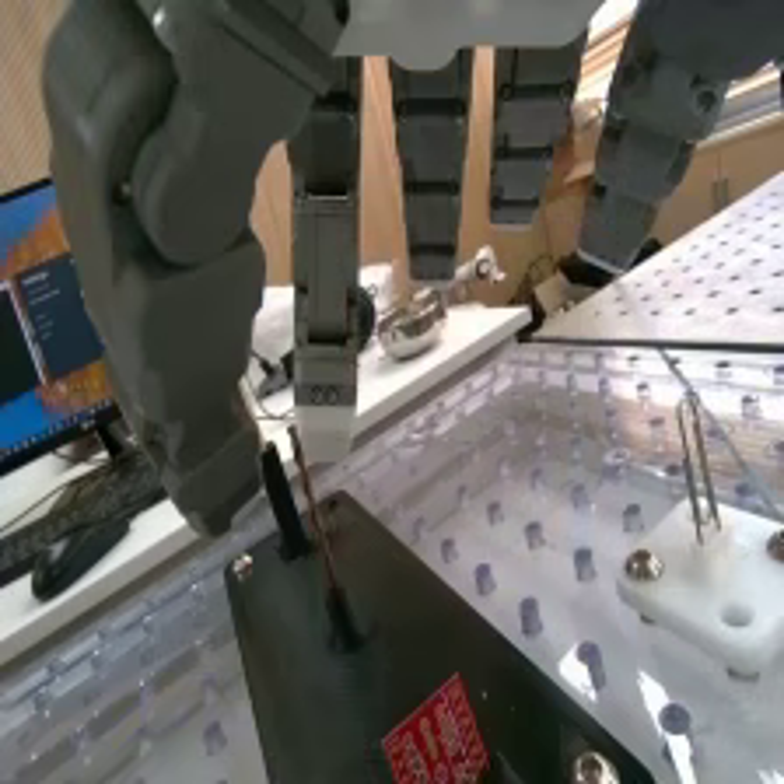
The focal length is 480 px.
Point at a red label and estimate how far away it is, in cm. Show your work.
Pixel: (439, 733)
Edges: (388, 754), (474, 725)
Apparent size = √((474 - 388)² + (754 - 725)²) = 91 px
Physical size ≈ 1.9 cm
Depth = focal length × physical size / apparent size = 480 × 1.9 / 91 = 10.0 cm
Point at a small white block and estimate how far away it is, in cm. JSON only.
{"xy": [680, 603], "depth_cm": 12.2}
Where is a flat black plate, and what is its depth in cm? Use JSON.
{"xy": [281, 652], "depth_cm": 16.6}
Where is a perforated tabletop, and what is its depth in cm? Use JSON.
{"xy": [523, 526], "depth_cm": 18.8}
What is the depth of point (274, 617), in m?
0.186
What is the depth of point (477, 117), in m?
3.026
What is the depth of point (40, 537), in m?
0.677
